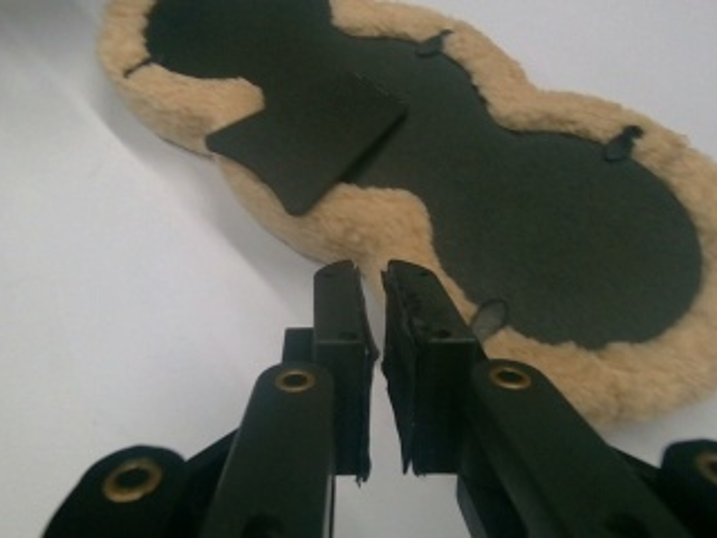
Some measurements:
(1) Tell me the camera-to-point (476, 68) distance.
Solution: Close to 20.5 centimetres.
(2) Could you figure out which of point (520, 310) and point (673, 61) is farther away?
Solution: The more distant is point (673, 61).
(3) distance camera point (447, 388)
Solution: Approximately 7.6 centimetres.
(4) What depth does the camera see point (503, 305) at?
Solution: It's roughly 15.3 centimetres from the lens.
